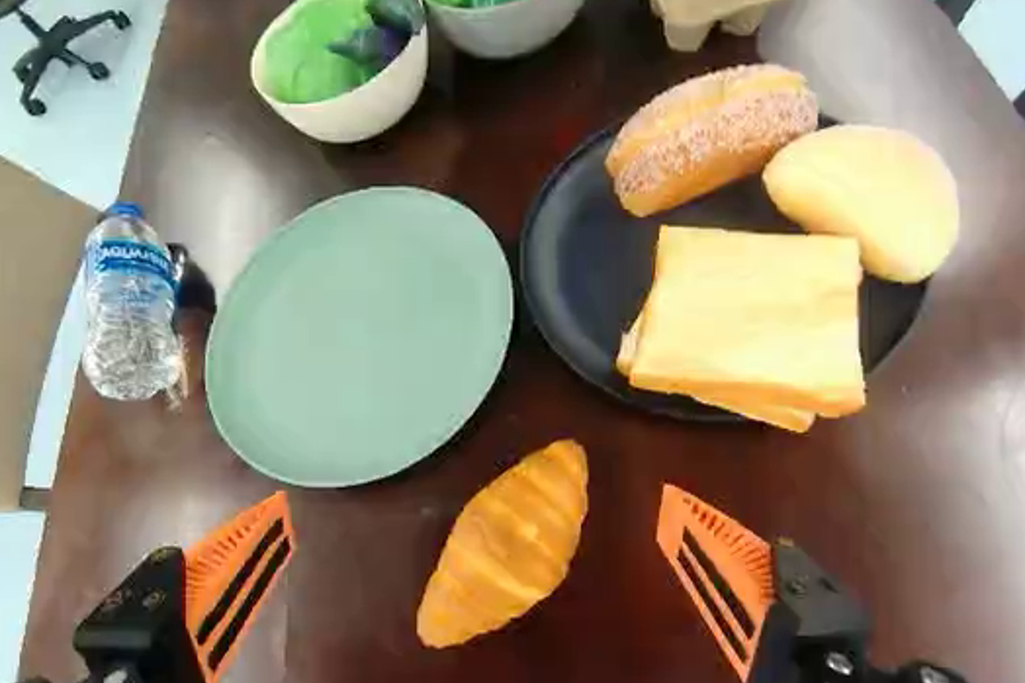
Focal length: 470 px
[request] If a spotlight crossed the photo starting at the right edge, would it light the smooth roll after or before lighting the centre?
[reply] before
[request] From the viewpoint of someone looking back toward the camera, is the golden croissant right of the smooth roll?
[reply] yes
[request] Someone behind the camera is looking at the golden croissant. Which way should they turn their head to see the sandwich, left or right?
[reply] right
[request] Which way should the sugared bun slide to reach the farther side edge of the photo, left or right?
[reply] left
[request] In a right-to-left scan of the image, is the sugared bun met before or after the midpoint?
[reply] before
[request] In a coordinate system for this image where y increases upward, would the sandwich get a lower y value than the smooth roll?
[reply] yes
